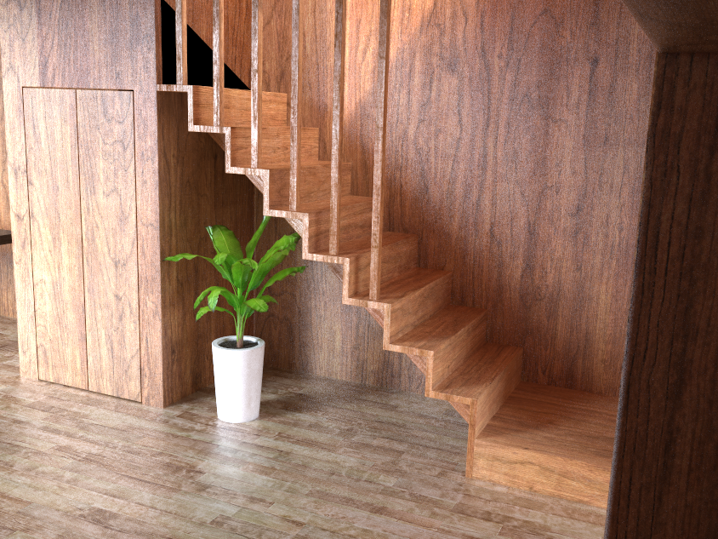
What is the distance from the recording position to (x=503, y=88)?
3.68 metres

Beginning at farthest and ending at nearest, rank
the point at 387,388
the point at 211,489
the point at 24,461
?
the point at 387,388
the point at 24,461
the point at 211,489

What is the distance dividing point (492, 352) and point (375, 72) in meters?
1.57

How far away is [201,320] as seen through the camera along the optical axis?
4061 millimetres

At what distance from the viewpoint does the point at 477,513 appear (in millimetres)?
2894

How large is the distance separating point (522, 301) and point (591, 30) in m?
1.34

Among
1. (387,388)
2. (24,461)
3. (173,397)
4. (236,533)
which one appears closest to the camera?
(236,533)

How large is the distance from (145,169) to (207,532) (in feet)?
5.77

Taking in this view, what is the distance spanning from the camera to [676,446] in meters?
0.35

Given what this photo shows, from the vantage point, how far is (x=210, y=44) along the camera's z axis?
14.3ft

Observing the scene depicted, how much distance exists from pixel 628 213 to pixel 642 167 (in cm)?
22

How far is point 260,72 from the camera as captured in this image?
3359 millimetres

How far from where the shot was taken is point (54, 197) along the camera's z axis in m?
3.93

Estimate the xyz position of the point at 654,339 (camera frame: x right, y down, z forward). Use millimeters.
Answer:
(139, 33, 348)

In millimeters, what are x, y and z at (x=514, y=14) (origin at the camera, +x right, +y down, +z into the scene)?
(744, -1223, 3596)

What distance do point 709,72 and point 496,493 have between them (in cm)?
294

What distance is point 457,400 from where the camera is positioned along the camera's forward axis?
3.15m

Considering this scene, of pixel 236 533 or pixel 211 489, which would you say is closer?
pixel 236 533

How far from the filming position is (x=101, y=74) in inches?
144

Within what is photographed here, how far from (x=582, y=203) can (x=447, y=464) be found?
1398 mm

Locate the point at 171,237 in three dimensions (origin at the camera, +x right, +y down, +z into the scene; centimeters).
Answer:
(-92, -16, 376)

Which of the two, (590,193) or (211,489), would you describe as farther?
(590,193)

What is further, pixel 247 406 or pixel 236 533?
pixel 247 406
